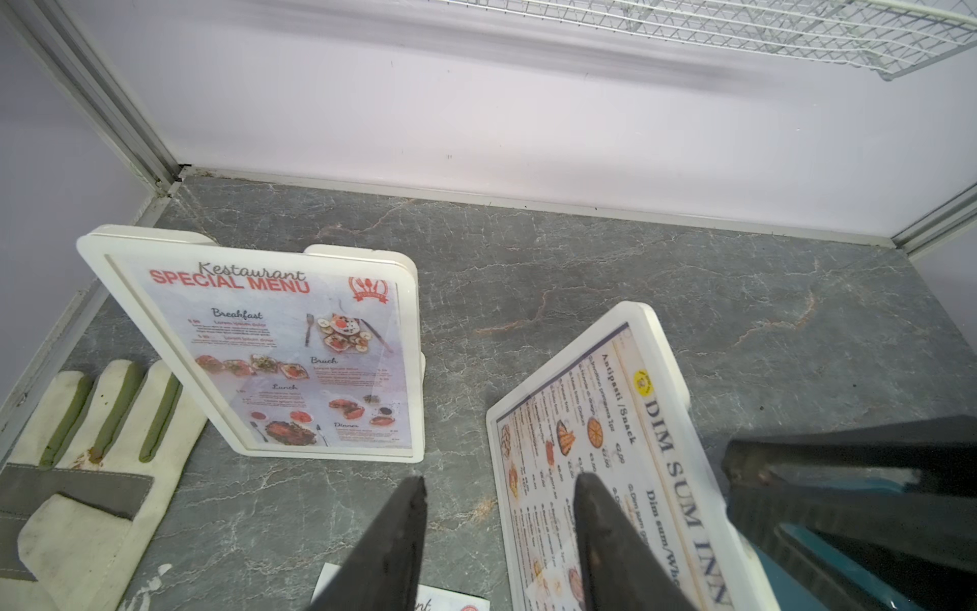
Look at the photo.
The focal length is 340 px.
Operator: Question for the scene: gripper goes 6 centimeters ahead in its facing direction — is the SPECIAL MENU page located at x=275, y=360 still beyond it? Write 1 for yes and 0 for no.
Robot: 1
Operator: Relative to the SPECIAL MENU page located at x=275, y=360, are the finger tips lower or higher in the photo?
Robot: lower
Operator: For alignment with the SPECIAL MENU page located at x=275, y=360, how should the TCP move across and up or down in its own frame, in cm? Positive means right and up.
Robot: (-14.6, -4.9)
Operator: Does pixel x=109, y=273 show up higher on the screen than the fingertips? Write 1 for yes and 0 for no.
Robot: 1
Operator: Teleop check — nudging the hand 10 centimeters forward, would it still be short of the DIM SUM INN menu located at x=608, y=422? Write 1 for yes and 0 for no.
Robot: 0
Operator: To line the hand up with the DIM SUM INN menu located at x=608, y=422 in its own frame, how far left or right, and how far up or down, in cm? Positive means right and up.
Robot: (6.1, -4.6)
